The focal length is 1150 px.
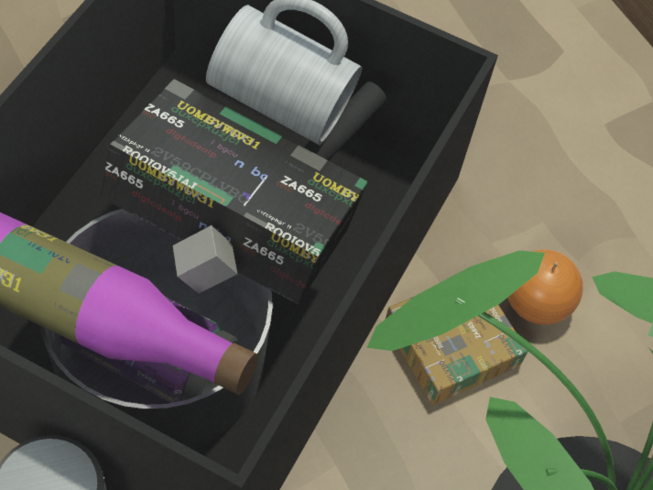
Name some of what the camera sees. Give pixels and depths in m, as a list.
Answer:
- box (233, 187): 0.829 m
- bottle (85, 298): 0.768 m
- mug (286, 68): 0.850 m
- block (204, 259): 0.802 m

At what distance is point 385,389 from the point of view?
36.56 inches

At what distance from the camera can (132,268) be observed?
0.951 meters

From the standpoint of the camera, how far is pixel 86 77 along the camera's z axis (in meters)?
0.940

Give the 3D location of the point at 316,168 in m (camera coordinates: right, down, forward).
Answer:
(-0.008, -0.057, 0.864)

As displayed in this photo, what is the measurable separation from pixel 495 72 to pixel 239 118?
33.4 centimetres

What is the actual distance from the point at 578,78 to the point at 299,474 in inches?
19.16

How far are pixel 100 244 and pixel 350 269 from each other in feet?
0.703

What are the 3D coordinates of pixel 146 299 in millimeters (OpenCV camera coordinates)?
(-121, 36, 772)

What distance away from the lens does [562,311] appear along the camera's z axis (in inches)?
36.82

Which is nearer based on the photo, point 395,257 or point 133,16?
point 395,257

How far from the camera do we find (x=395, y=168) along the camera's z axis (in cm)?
103.8

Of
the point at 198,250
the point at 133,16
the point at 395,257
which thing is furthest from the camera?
the point at 133,16

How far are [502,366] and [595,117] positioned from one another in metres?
0.296

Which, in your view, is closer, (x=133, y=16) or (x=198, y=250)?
(x=198, y=250)

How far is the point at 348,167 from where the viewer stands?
1035 millimetres

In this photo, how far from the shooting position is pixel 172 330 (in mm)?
768

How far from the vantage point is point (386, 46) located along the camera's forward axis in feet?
3.089
